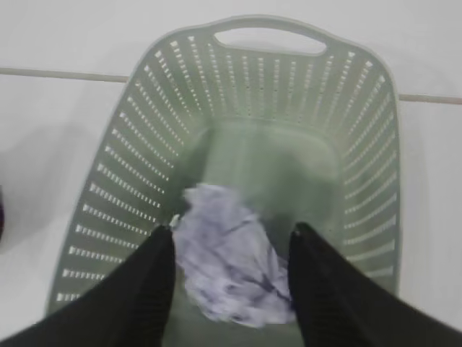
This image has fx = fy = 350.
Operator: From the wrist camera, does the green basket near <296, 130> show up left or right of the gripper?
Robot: right
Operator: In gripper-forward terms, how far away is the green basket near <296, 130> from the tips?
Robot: 15.8 cm
